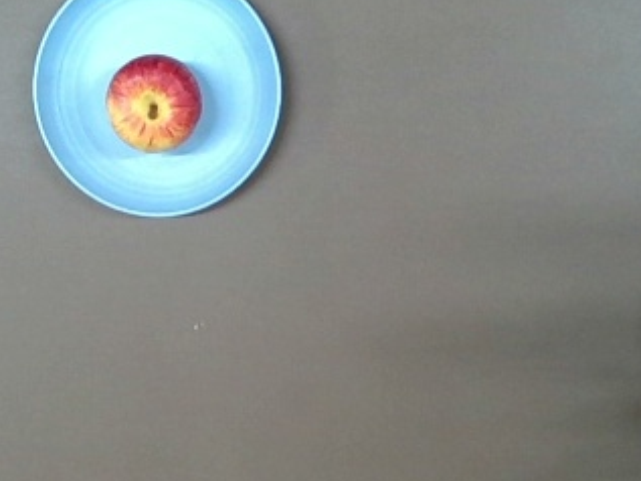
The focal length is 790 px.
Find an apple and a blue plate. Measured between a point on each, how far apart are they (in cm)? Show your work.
Apple: pixel (154, 98), depth ≈ 57.9 cm
Blue plate: pixel (150, 7), depth ≈ 62.1 cm
Difference across the image ≈ 8.1 cm
Depth difference = 62.1 - 57.9 = 4.2 cm
Distance = √(difference across the image² + depth difference²) = √(8.1² + 4.2²) = 9.1 cm
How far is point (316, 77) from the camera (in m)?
0.629
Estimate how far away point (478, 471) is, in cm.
66.3
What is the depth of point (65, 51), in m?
0.628
